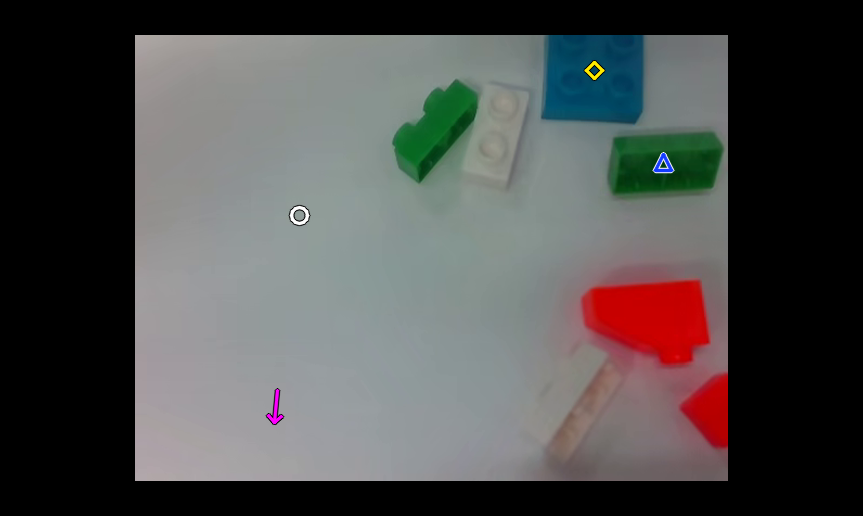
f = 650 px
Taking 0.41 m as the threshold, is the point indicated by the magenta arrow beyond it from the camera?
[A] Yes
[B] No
[B] No
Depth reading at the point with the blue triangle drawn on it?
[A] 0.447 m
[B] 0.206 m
[B] 0.206 m
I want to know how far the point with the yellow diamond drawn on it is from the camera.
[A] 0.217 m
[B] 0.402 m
[A] 0.217 m
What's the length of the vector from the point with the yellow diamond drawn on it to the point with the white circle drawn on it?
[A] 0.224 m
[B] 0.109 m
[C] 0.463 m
[B] 0.109 m
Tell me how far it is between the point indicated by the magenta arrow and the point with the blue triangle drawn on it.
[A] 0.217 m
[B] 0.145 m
[B] 0.145 m
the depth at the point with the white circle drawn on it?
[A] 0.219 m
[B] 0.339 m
[A] 0.219 m
